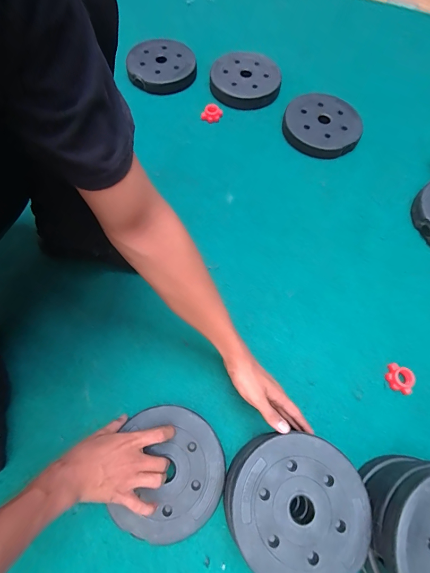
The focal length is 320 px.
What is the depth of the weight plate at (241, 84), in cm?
81.6
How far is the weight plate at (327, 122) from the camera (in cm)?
76.5
